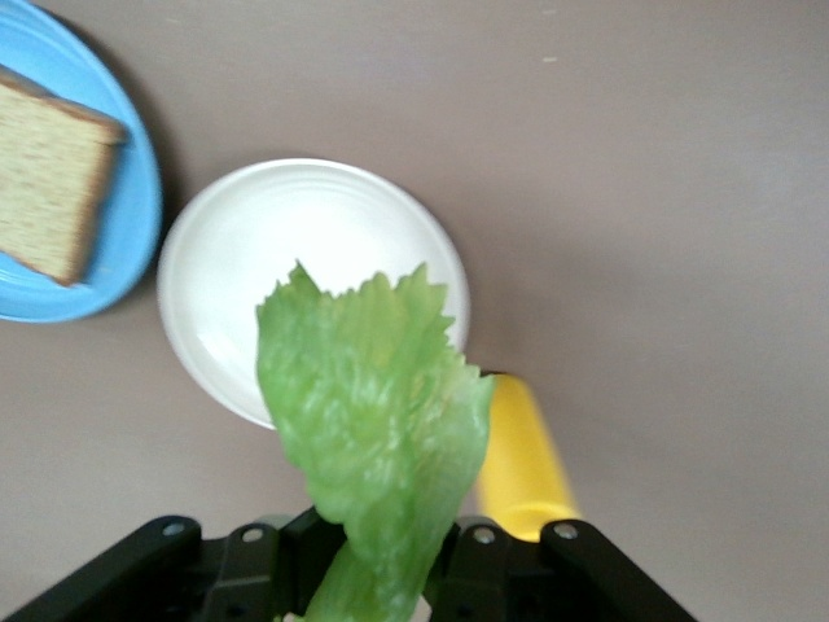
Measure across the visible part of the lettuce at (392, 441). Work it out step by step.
True size ≈ 5.0 cm
Edge pixels: (282, 443), (487, 441)
Apparent size = sqrt((487 - 282)^2 + (443 - 441)^2) = 205 px
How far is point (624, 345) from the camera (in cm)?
36.6
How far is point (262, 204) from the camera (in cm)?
31.8
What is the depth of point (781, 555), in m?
0.450
